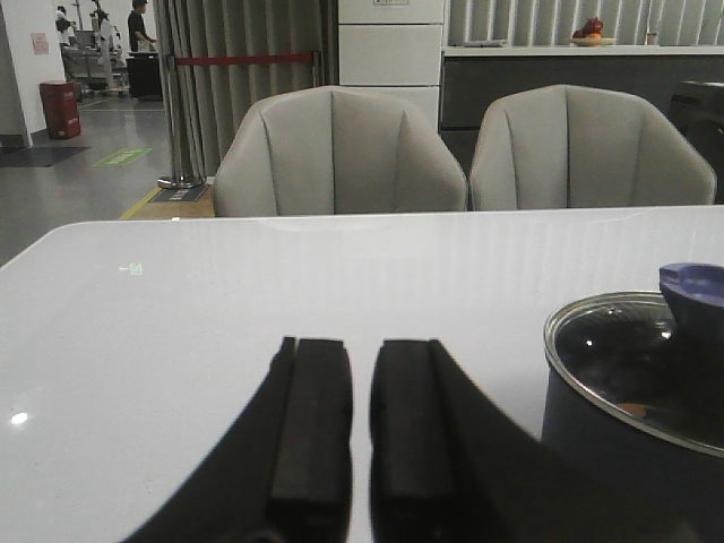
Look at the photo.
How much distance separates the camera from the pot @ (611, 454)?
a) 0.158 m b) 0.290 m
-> b
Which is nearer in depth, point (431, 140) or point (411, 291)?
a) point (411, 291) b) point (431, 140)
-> a
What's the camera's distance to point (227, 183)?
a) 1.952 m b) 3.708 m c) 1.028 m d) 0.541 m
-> c
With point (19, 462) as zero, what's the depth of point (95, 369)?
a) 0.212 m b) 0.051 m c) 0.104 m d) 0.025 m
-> c
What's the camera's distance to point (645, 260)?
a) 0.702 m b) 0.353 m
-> a
